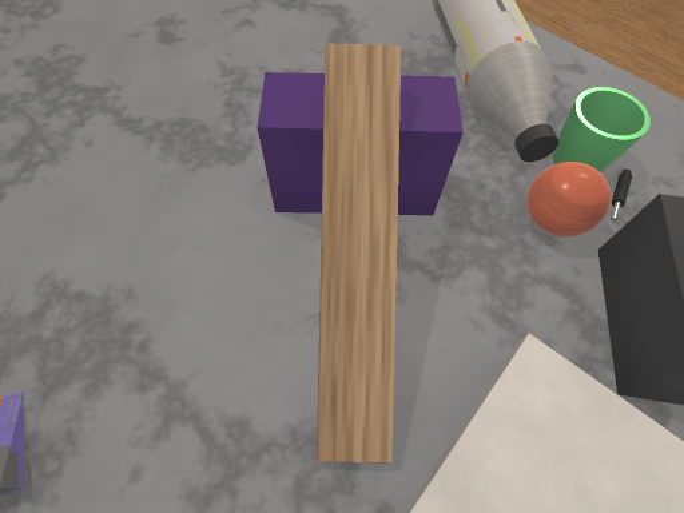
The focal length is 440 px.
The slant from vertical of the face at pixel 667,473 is 90°.
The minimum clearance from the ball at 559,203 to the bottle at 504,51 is 18 mm.
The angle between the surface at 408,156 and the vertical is 0°.
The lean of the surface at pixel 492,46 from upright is 55°.
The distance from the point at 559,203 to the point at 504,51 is 140 mm.
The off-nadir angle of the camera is 28°.
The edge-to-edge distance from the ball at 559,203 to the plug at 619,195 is 24 mm.
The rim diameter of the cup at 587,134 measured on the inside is 48 mm.
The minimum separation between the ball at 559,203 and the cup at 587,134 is 18 mm.
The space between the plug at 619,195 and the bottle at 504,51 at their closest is 65 mm.
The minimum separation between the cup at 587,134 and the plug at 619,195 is 13 mm.
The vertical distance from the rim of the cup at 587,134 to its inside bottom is 51 mm.
